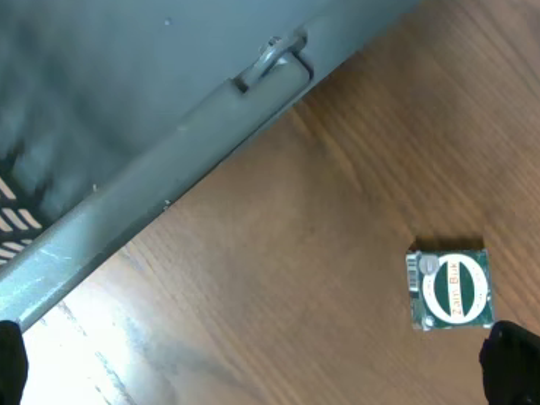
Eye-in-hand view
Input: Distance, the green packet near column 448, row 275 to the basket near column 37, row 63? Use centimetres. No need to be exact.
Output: 38 centimeters
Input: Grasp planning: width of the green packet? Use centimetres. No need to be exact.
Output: 7 centimeters
